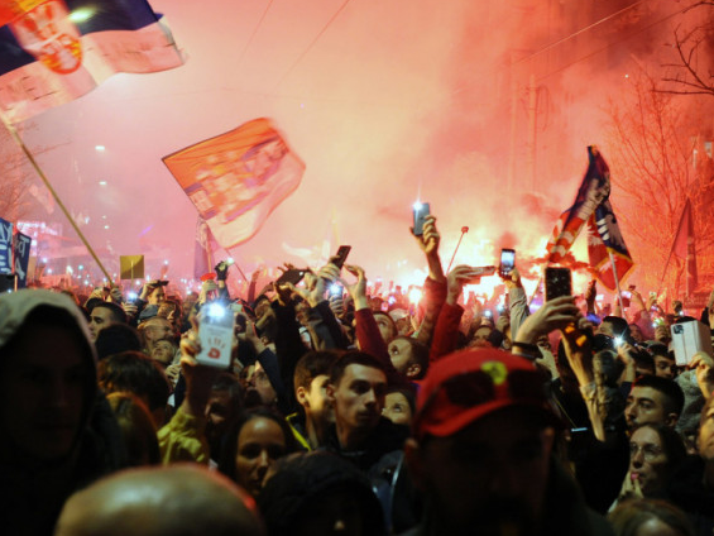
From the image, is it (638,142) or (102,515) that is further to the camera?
(638,142)

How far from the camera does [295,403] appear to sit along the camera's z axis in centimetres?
547

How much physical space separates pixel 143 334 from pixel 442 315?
3.72 metres

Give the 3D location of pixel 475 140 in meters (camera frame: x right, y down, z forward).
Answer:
(7.72, -8.26, 50.31)

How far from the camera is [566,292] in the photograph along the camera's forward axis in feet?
14.0

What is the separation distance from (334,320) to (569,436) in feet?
7.99

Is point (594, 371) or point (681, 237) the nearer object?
point (594, 371)

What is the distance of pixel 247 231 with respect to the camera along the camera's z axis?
9871 millimetres

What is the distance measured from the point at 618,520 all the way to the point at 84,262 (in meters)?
69.2

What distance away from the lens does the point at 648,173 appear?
27.1 metres

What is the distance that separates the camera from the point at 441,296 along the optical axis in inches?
213

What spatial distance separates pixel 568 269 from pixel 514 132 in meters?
44.9

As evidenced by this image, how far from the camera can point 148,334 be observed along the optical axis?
275 inches

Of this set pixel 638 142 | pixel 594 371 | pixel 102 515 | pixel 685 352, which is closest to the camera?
pixel 102 515

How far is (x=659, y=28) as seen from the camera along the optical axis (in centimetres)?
3741

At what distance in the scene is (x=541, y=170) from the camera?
45.2m

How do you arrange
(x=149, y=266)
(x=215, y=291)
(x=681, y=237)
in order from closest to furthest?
(x=215, y=291)
(x=681, y=237)
(x=149, y=266)

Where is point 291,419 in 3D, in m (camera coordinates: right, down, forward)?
(-0.44, 1.00, 5.13)

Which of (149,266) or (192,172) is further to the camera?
(149,266)

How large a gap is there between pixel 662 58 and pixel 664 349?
31.7 metres

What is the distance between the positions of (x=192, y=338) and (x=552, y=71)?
47598 millimetres

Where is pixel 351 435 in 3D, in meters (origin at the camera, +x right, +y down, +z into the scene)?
(-0.03, 0.81, 3.74)

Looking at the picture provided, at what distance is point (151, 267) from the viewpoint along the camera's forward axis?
75766 mm
